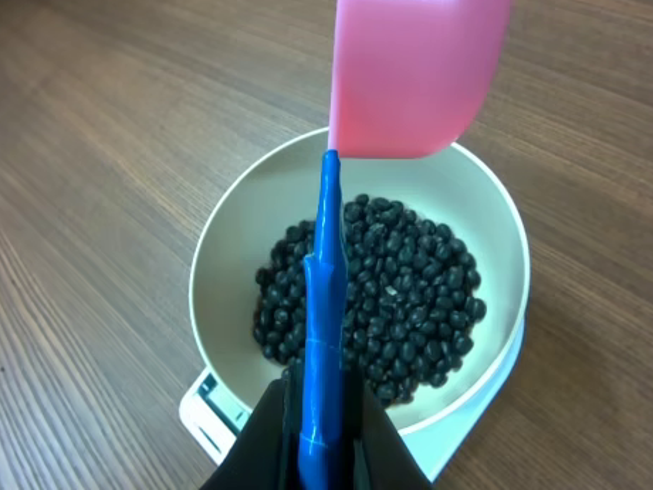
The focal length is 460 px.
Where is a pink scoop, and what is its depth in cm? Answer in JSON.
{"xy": [420, 27], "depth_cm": 8.3}
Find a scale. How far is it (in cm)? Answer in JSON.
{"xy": [212, 414], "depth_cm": 29.7}
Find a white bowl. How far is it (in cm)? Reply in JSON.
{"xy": [443, 185], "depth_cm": 26.2}
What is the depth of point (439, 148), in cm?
10.4
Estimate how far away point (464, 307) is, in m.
0.25
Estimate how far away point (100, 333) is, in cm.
37.1
